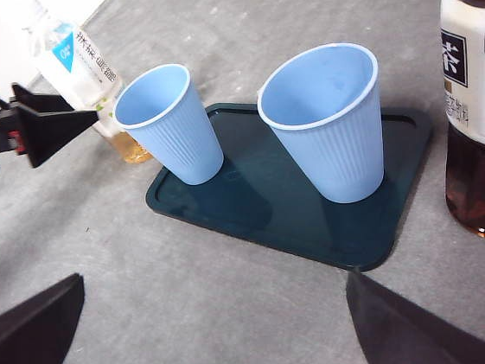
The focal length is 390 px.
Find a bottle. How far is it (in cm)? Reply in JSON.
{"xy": [67, 57], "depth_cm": 39.9}
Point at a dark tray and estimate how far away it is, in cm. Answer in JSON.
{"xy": [261, 201], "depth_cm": 37.2}
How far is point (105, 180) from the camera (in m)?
0.52
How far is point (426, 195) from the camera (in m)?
0.31
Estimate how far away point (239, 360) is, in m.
0.30
